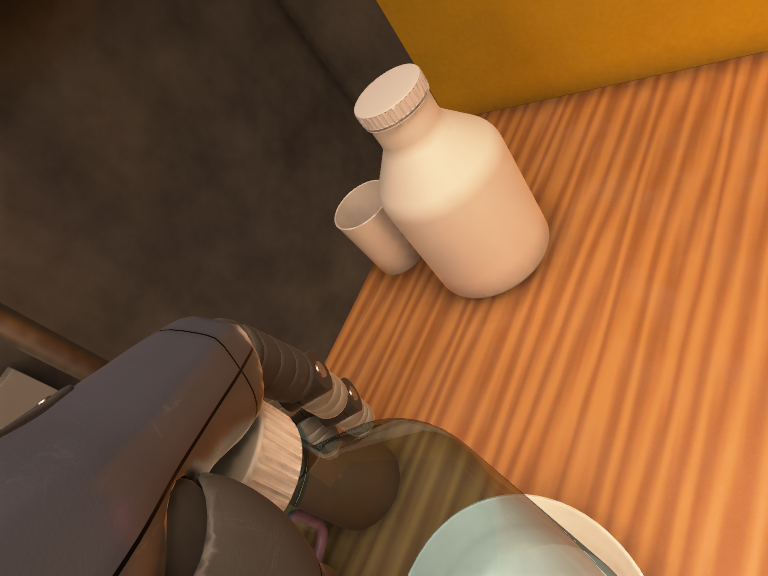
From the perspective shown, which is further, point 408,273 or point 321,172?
point 321,172

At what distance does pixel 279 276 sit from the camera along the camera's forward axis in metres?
1.64

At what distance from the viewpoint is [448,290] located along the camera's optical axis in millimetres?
682

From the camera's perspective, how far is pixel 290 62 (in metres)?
1.64

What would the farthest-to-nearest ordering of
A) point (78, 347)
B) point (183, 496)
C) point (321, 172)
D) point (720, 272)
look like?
point (321, 172) > point (78, 347) > point (720, 272) > point (183, 496)

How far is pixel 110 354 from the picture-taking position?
49.84 inches

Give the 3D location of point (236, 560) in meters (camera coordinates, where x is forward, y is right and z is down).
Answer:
(0.088, -0.024, 0.045)

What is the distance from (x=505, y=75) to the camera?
2.608 ft

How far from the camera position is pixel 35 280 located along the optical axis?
3.756 ft

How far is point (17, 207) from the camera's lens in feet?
3.66

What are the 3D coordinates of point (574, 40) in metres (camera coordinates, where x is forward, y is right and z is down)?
(0.705, 0.254, -0.330)

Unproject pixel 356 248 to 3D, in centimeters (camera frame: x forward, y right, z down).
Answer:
(188.6, -9.8, -14.1)

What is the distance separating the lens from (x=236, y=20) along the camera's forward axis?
58.93 inches

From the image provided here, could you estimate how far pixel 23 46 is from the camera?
1.12m

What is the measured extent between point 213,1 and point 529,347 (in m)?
1.37

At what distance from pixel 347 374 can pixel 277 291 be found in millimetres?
983

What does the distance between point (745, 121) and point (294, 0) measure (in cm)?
137.6

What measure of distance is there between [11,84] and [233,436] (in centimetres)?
131.8

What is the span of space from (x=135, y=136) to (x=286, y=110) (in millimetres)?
493

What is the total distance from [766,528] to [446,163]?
1.274ft

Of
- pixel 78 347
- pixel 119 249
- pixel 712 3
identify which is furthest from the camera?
pixel 119 249

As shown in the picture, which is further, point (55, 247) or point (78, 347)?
point (55, 247)
